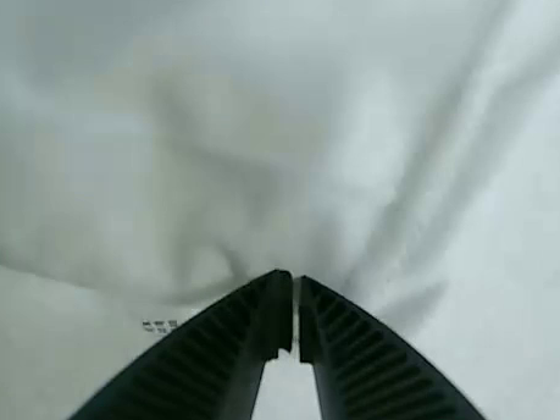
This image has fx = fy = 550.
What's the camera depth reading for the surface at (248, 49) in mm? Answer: 131 mm
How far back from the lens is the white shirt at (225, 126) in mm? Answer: 136 mm
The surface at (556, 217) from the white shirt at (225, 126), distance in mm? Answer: 87 mm
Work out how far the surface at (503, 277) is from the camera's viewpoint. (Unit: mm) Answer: 142 mm
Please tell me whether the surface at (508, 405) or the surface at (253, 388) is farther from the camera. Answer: The surface at (508, 405)
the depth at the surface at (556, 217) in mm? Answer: 137 mm
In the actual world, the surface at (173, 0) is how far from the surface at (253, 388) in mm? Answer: 88 mm
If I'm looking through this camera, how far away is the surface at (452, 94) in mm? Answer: 131 mm
